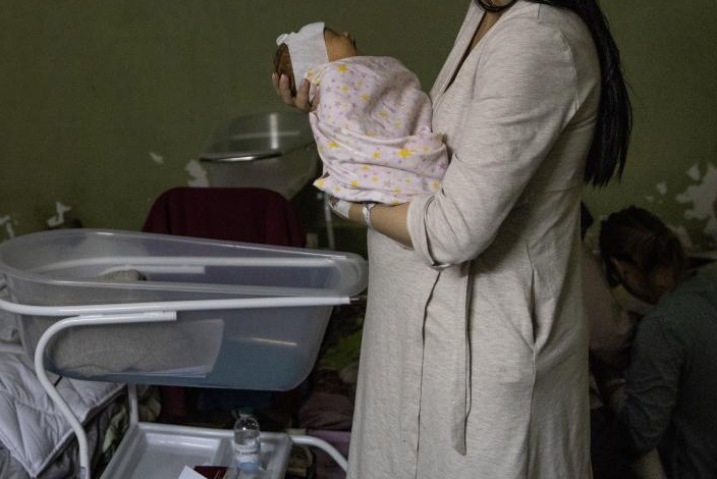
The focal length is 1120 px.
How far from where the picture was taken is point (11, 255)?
2239 millimetres

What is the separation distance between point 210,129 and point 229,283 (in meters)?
2.10

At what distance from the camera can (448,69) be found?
5.58 feet

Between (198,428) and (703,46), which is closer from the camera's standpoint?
(198,428)

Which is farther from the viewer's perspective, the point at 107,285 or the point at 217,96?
the point at 217,96

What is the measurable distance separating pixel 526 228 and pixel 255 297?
0.65m

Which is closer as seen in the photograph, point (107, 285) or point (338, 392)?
point (107, 285)

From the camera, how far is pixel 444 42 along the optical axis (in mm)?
4272

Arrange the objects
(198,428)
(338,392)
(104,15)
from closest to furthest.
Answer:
(198,428) < (338,392) < (104,15)

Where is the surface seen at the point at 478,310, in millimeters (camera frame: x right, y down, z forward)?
(169, 100, 1602)

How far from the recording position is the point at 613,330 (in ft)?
10.1

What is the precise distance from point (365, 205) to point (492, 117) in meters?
0.26

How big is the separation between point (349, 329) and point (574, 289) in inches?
97.3

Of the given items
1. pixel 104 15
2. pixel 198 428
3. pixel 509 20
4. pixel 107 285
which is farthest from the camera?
pixel 104 15

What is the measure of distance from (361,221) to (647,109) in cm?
285

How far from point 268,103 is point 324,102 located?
2.78m

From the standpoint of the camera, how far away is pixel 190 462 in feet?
7.93

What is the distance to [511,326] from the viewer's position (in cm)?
159

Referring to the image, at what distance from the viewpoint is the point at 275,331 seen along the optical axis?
7.00ft

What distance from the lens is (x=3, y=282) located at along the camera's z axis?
2.21 meters

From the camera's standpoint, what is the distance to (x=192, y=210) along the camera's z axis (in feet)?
10.6

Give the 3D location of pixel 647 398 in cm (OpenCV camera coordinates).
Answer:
(73, 40, 288)

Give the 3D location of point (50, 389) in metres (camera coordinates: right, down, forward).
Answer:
(-0.59, 0.29, 2.12)
